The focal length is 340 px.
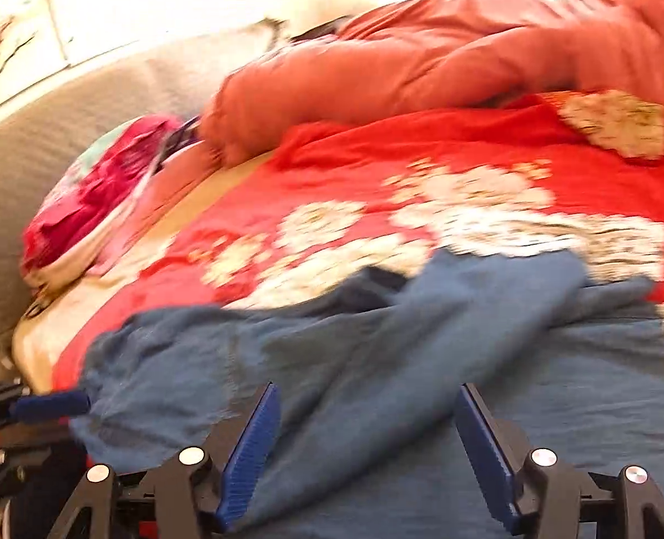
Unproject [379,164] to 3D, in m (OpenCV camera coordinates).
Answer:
(0.072, -0.167, 0.516)

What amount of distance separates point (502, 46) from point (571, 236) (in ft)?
1.261

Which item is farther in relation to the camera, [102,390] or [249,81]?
[249,81]

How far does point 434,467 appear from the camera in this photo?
0.128m

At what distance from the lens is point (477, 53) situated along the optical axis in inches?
17.12

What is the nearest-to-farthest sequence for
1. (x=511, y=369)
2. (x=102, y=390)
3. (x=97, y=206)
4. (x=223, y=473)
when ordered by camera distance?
(x=223, y=473) → (x=511, y=369) → (x=102, y=390) → (x=97, y=206)

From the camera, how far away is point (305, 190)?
516mm

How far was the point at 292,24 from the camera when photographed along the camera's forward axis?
5.985 ft

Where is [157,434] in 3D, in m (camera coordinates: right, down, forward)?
(-0.124, 0.109, 0.193)

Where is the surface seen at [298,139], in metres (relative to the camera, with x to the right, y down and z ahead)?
(-0.070, -0.257, 0.639)

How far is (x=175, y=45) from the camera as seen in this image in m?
1.171

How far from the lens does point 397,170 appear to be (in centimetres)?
47.2

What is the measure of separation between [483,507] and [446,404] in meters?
0.055

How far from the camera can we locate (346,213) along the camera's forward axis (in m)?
0.408

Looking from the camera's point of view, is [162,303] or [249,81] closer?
[162,303]

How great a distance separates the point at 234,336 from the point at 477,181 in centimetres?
31.4

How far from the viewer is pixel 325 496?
5.43 inches

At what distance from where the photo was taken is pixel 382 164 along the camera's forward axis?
0.513 metres

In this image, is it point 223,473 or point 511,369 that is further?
point 511,369

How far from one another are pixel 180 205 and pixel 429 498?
33.97 inches

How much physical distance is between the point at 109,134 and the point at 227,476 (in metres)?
1.081

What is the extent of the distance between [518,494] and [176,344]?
0.831ft

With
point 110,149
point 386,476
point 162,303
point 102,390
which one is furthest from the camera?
point 110,149
